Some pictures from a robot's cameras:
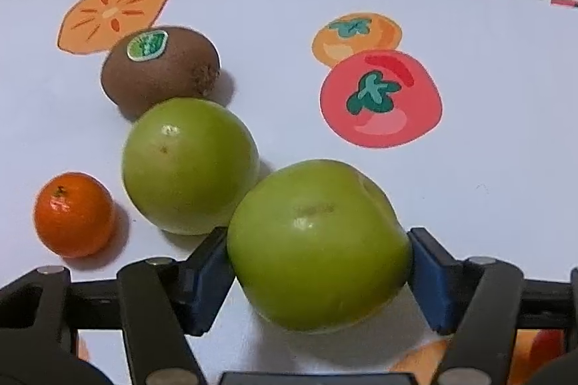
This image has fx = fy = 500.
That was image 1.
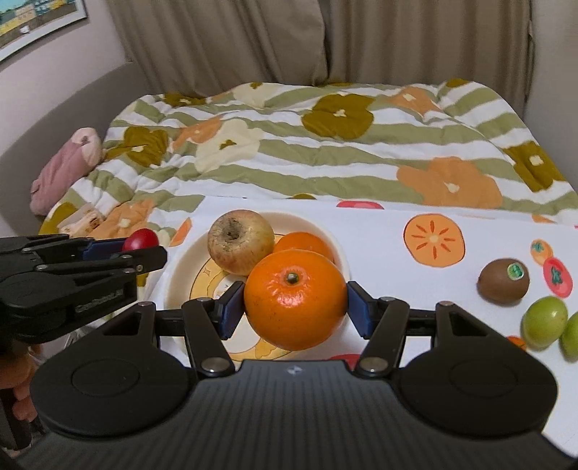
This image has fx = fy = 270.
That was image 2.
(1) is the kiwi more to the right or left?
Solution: right
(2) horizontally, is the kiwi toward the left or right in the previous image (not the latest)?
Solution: left
